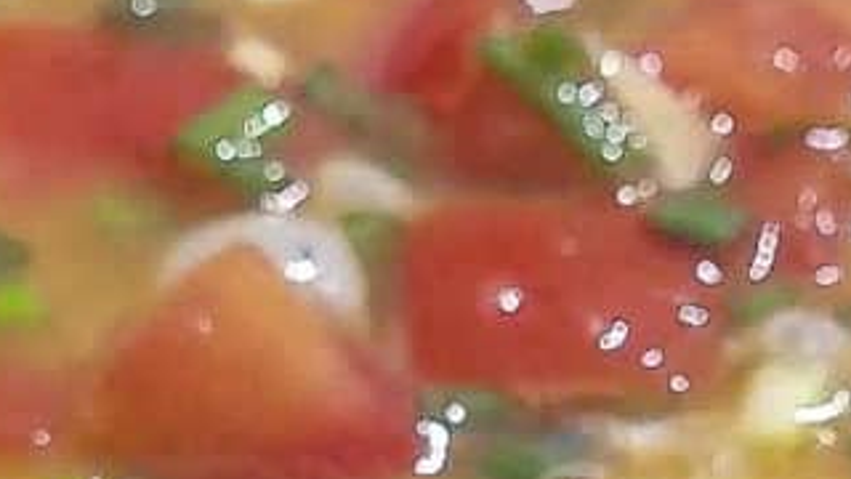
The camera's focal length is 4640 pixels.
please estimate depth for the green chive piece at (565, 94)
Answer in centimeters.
29.1 cm
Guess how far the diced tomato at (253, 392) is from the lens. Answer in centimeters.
27.3 cm
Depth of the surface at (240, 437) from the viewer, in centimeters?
27.3 cm
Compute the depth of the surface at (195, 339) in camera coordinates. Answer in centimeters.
27.4 cm
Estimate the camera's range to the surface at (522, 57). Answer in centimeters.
29.2 cm
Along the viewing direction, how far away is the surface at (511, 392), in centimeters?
28.1 cm
